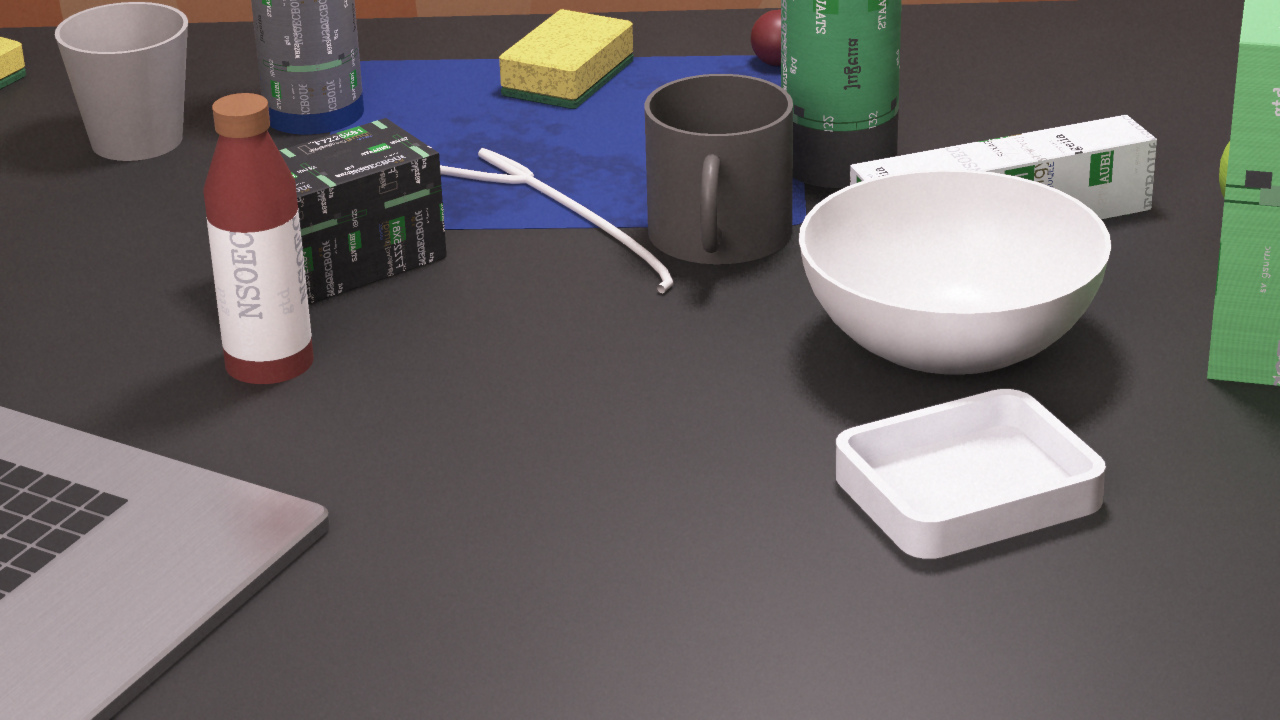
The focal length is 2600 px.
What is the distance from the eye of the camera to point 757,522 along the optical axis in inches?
52.77

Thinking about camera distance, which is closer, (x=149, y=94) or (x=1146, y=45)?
(x=149, y=94)

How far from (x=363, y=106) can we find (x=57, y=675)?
2.151ft

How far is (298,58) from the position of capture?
1.731 m

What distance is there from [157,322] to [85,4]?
0.789 meters

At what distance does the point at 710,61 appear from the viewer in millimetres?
1846

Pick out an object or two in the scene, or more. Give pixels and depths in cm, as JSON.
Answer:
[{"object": "bottle", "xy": [256, 247], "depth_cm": 143.1}, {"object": "sponge", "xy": [566, 59], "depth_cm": 178.0}]

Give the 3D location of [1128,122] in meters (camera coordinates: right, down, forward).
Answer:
(0.306, -0.149, 1.625)

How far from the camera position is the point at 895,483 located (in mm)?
1363

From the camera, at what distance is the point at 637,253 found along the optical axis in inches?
62.72

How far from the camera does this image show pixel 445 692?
1.224 meters

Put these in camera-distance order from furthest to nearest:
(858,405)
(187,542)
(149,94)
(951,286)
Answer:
(149,94) → (951,286) → (858,405) → (187,542)

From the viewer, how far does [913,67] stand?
6.001 ft

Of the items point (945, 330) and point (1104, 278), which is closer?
point (945, 330)

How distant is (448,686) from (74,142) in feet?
2.222

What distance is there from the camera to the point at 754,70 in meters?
1.831

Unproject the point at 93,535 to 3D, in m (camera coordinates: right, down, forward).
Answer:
(-0.279, 0.089, 1.325)

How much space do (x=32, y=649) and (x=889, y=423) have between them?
45.6 centimetres
